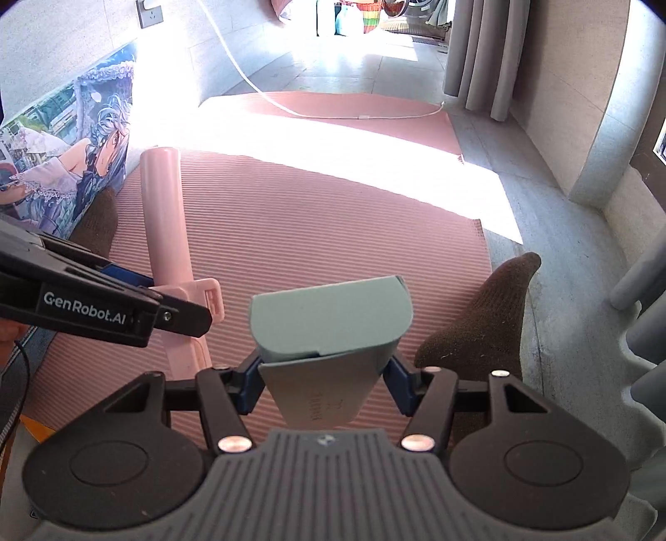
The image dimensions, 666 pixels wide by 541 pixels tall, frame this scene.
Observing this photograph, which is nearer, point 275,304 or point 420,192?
point 275,304

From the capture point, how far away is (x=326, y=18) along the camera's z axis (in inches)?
66.20

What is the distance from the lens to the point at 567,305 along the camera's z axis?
35.2 cm

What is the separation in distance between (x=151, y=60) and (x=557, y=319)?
3.209ft

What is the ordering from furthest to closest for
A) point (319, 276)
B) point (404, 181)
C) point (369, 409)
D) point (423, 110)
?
1. point (423, 110)
2. point (404, 181)
3. point (319, 276)
4. point (369, 409)

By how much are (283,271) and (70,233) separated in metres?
0.37

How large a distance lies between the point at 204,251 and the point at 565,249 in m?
0.59

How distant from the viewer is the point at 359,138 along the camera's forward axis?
617mm

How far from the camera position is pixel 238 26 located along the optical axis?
0.84 m

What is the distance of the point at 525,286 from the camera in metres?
0.29

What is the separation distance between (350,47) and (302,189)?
148.3 cm

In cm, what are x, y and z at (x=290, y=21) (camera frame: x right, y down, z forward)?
(-19.2, -131.9, 117.8)

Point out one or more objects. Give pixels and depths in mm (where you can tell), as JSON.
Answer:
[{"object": "illustrated panel", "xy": [83, 145], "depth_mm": 302}, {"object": "white cable", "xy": [249, 83]}, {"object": "grey-green cardboard box", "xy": [329, 316], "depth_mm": 92}, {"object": "brown sock", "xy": [478, 324], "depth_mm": 274}]

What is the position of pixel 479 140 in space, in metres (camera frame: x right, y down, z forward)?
(0.372, -0.339, 0.645)

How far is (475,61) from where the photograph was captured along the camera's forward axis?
2.151ft

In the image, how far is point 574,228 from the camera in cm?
45.5

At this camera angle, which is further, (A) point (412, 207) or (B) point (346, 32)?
(B) point (346, 32)

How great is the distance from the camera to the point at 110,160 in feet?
1.29
